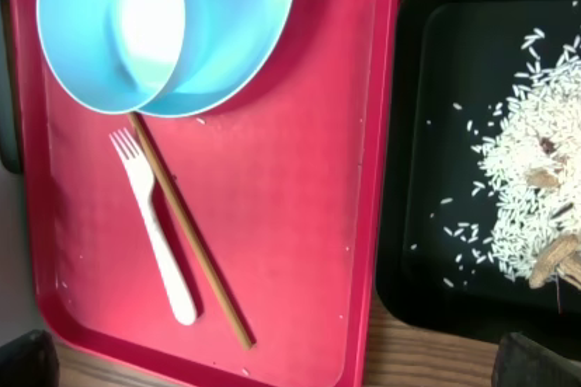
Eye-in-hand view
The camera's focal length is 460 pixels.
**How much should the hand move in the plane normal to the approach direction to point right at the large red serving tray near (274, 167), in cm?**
0.2 centimetres to the left, 4.6 centimetres down

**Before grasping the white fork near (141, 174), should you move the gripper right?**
No

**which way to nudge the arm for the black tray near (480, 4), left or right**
Right

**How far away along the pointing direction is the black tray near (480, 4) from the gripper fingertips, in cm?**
19.1 centimetres

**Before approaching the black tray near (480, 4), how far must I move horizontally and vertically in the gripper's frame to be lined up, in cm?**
10.9 centimetres to the right, 5.9 centimetres up

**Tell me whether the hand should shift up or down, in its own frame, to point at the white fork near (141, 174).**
Down

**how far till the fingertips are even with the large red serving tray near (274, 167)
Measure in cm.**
21.6 centimetres

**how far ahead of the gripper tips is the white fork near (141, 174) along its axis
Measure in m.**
0.249 metres

